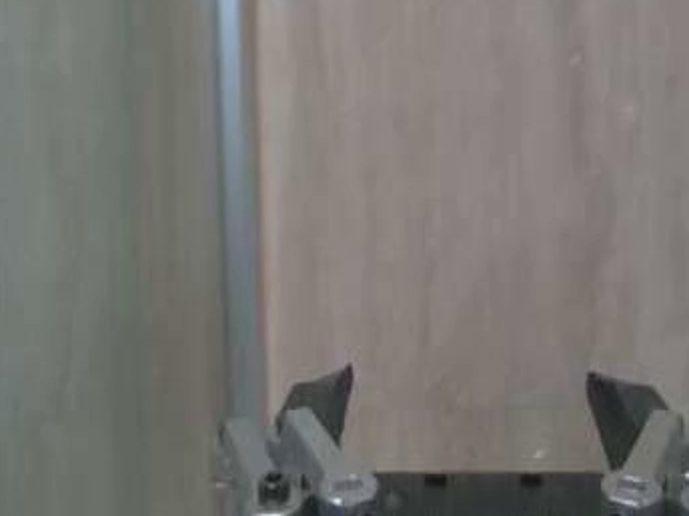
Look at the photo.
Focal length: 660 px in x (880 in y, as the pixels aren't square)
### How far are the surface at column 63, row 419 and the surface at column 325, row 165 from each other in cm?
32.9 cm

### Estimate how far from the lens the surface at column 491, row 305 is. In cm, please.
70.7 cm

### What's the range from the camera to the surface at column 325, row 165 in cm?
73.1 cm

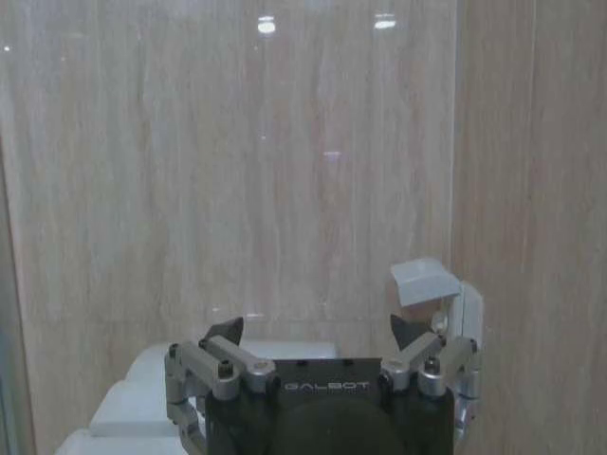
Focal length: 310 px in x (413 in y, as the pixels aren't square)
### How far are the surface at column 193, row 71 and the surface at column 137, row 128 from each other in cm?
16.7 cm

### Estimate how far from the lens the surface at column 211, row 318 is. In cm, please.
73.9 cm

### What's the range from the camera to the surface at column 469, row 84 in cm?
60.9 cm

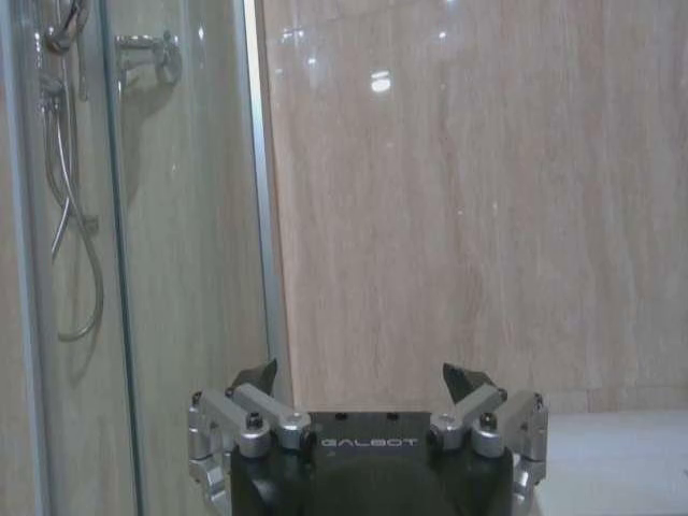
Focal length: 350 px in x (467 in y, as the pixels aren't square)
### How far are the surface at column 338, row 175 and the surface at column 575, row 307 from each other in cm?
48.6 cm

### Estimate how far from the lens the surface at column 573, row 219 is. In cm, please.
64.0 cm

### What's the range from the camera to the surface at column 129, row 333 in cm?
39.6 cm

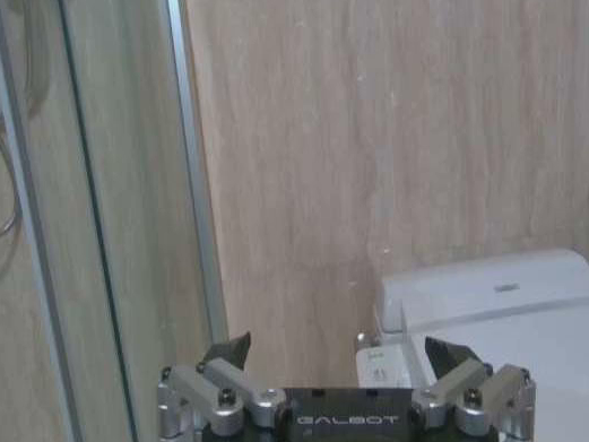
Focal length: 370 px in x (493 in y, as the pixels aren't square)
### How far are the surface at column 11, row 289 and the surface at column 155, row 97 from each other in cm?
50.9 cm

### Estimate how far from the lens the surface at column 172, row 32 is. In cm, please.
80.4 cm

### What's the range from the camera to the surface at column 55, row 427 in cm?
96.9 cm

